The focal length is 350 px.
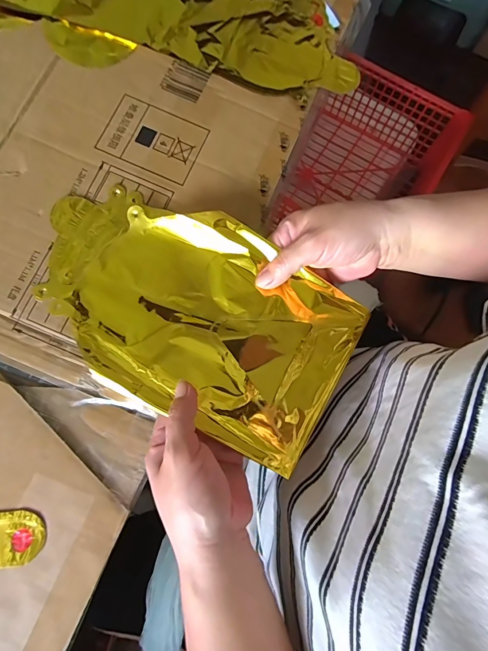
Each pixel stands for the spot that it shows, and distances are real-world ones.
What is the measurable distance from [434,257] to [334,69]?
0.759 ft

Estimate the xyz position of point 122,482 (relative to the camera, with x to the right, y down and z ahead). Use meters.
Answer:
(-0.098, 0.126, 0.277)

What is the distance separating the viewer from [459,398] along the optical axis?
194 mm

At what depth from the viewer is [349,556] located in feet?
0.636

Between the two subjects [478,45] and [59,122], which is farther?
[478,45]

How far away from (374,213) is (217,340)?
157mm

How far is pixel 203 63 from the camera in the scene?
35.8 cm

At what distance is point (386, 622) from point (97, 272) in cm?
30.1

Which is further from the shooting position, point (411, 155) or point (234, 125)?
point (411, 155)

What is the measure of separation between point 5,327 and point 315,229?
10.58 inches

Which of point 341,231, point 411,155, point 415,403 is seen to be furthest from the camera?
point 411,155

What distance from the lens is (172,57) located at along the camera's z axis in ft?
1.167

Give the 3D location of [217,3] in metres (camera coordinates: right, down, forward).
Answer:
(-0.028, -0.336, 0.376)

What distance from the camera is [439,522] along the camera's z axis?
0.166m

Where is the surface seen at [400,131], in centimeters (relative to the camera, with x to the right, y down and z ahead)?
(34.0, -42.2, 79.4)

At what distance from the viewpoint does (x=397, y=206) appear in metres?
0.282

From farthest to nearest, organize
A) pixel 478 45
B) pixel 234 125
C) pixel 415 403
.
pixel 478 45 → pixel 234 125 → pixel 415 403

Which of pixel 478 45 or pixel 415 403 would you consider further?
pixel 478 45

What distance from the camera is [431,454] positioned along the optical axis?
186 mm

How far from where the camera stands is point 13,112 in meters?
0.330

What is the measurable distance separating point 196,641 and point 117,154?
384mm

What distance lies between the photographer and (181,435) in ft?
0.764

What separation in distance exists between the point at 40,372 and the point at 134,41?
0.334 m
